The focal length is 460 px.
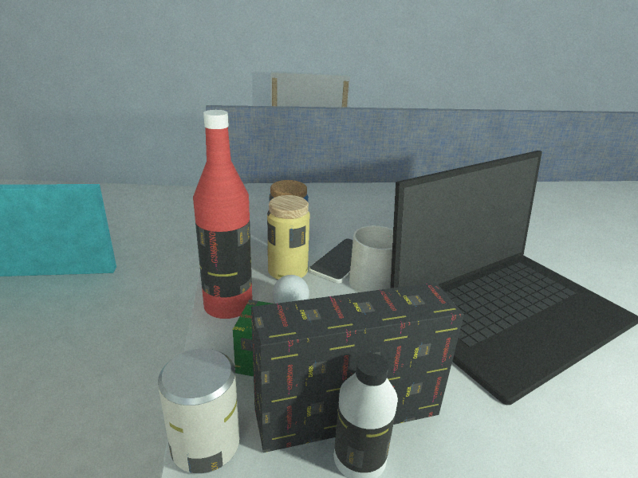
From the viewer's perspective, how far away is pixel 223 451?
1.529 feet

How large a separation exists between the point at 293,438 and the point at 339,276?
1.106 feet

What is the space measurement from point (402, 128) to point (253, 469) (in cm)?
88.3

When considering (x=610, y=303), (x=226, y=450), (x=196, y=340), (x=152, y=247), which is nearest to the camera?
(x=226, y=450)

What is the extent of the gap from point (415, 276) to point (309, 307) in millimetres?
296

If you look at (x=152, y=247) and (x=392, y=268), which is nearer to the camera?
(x=392, y=268)

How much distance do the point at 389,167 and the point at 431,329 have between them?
0.768 meters

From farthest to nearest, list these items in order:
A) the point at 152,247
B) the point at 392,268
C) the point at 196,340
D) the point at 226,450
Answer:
the point at 152,247, the point at 392,268, the point at 196,340, the point at 226,450

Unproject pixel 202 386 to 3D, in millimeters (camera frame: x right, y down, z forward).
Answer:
(-111, 140, 431)

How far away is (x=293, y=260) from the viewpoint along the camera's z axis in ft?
2.483

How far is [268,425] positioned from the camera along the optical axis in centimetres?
47.5

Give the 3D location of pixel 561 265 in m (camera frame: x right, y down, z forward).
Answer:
(0.464, 0.051, 0.870)

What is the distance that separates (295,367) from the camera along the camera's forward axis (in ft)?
1.462

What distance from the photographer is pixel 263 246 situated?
0.883 metres

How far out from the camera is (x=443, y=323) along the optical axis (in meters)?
0.473

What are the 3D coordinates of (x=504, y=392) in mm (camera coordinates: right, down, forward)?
(232, 192, 570)

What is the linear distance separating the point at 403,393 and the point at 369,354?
0.345 ft

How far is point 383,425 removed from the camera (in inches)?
17.06

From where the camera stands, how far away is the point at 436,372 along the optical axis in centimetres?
50.9

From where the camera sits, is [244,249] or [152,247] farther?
[152,247]

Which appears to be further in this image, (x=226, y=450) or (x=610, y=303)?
(x=610, y=303)

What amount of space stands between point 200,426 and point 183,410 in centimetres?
2.6

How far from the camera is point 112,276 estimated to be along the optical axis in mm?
2176
